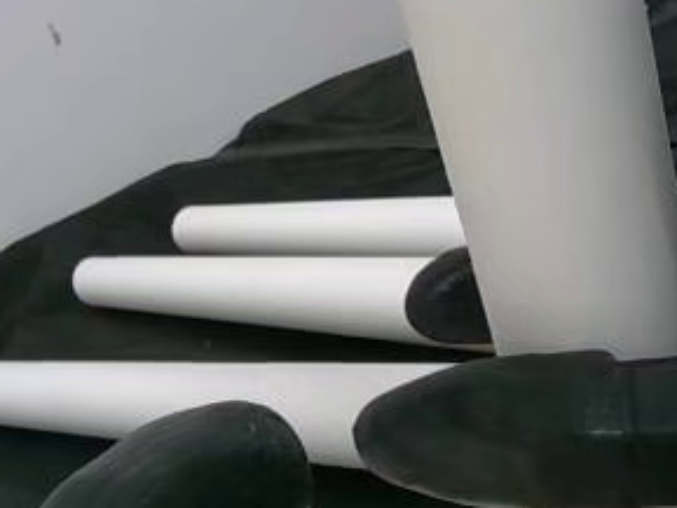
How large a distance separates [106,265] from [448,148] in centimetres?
34.9

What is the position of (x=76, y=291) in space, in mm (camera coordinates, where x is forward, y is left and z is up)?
(562, 142, -22)

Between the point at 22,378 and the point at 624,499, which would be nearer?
the point at 624,499

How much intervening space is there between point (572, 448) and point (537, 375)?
1.5 centimetres

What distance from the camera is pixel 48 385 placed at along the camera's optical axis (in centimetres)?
44.5

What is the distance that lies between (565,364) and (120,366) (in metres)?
0.30

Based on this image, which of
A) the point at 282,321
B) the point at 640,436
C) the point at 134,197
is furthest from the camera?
the point at 134,197

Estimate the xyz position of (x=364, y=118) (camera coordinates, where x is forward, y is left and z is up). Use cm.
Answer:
(73.9, -2.2, 10.1)

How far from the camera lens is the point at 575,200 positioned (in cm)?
16.1

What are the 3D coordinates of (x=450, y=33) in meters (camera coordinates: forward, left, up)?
(0.161, -0.019, 0.036)

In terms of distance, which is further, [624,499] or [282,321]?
[282,321]

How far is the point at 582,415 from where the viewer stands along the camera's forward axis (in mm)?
149

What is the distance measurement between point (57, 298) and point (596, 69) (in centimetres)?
46.2

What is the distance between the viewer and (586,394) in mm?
151

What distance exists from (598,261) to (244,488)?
0.315 ft

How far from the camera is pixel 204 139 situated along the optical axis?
79.1cm

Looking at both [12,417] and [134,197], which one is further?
[134,197]

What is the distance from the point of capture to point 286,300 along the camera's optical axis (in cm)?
39.7

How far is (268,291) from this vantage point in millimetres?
405

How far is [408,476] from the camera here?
174 millimetres

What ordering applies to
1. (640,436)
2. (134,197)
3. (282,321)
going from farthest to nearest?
(134,197), (282,321), (640,436)

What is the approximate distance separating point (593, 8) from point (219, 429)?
0.10 m

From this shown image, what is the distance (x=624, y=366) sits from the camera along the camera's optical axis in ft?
0.50
